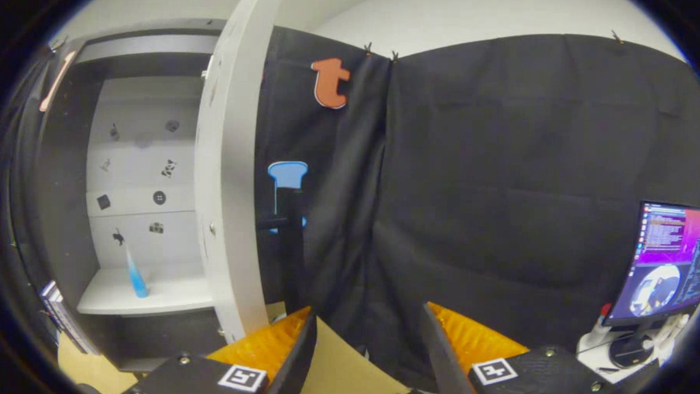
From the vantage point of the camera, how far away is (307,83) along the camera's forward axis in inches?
37.05

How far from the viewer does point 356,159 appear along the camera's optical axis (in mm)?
1109

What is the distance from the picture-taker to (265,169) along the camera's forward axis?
92.1cm

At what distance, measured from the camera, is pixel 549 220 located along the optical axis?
1.885 feet

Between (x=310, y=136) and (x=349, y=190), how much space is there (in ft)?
1.042

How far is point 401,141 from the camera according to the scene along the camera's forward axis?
1.043m

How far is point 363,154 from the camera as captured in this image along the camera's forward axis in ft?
3.664

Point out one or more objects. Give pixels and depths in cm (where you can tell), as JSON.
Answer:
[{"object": "black cloth booth wall", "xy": [523, 193], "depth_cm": 64.4}, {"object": "flat tan cardboard sheet", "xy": [346, 386], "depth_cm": 47.6}, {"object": "open white cabinet", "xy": [136, 154]}, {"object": "tall white cabinet door", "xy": [233, 185]}, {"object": "lit flat computer monitor", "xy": [674, 262]}]

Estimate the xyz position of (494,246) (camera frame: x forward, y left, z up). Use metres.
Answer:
(0.720, -0.471, -0.182)

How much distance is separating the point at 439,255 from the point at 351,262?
48.2 cm

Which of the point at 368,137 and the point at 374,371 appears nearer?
the point at 374,371

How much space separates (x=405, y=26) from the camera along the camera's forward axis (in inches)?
40.27

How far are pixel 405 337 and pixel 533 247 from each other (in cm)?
86.9

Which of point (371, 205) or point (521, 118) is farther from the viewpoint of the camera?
point (371, 205)

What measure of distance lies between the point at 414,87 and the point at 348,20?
3.500 feet

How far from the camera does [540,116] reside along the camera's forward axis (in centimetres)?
58.0

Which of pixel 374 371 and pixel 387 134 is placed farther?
pixel 387 134

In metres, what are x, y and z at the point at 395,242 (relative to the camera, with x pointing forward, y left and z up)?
(1.074, -0.196, -0.227)
